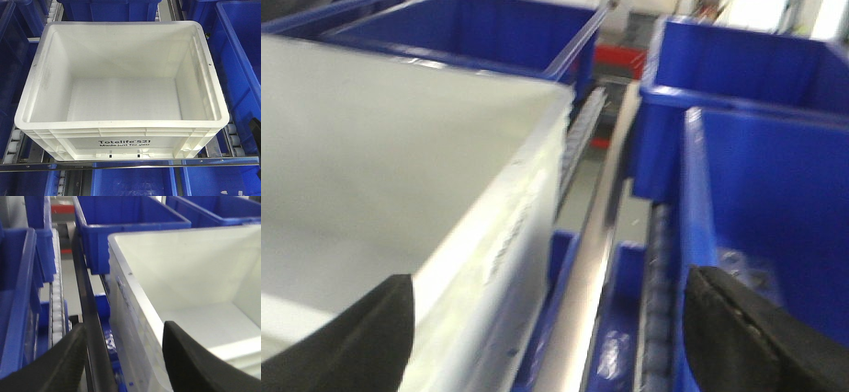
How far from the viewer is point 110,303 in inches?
18.20

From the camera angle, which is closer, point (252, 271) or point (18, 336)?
point (18, 336)

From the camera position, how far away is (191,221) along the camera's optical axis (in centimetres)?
82.3

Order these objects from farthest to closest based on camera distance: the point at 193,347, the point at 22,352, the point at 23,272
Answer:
the point at 23,272
the point at 22,352
the point at 193,347

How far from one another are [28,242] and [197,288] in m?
0.417

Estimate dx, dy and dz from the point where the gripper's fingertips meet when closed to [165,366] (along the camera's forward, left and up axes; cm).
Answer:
(-0.5, -2.3, -1.6)

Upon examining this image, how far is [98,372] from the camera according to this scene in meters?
0.365

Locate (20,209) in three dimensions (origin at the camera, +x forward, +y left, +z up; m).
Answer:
(0.708, 0.360, 0.263)

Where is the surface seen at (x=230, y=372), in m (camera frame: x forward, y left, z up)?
(0.072, -0.037, -0.031)

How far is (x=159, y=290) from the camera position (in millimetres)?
493

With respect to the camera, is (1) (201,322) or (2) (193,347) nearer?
(2) (193,347)

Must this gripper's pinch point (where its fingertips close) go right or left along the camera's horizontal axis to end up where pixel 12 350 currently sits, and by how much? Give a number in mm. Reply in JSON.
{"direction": "left", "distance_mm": 131}

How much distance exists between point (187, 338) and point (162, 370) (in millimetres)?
126

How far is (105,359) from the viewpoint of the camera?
15.27 inches

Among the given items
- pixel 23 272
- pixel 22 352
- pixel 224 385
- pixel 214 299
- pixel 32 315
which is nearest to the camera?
pixel 224 385

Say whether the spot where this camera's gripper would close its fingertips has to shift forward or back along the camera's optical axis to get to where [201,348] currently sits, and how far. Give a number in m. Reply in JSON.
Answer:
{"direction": "back", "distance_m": 0.030}

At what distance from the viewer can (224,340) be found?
0.469 meters

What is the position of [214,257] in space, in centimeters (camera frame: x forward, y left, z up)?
(47.9, -21.1, 6.4)

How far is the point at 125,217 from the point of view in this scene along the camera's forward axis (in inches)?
40.05

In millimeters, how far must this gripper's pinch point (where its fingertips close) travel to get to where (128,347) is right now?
274

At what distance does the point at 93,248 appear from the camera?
2.004 feet

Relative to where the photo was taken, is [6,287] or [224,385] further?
[6,287]

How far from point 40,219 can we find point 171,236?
65.8 cm

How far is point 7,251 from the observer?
1.633 ft

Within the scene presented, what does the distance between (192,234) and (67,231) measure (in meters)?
0.724

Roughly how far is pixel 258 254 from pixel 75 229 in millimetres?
755

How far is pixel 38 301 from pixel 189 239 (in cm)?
37.9
